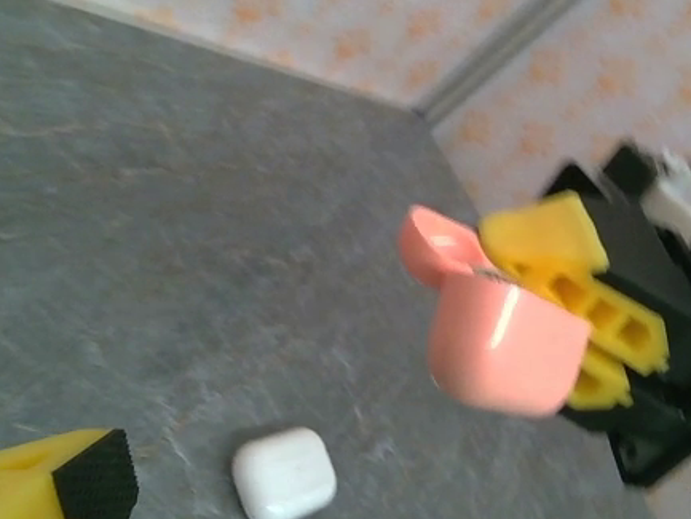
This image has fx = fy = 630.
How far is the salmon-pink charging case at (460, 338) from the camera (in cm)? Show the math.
Actual span ~ 2.9 cm
Opposite edges: (433, 374), (508, 279)
Apparent span = sqrt((508 - 433)**2 + (374 - 279)**2) = 121 px
Depth = focal length * actual span / apparent span = 630 * 2.9 / 121 = 15.1 cm
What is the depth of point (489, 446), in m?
0.511
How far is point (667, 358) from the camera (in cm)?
18.8
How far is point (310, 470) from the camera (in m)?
0.342
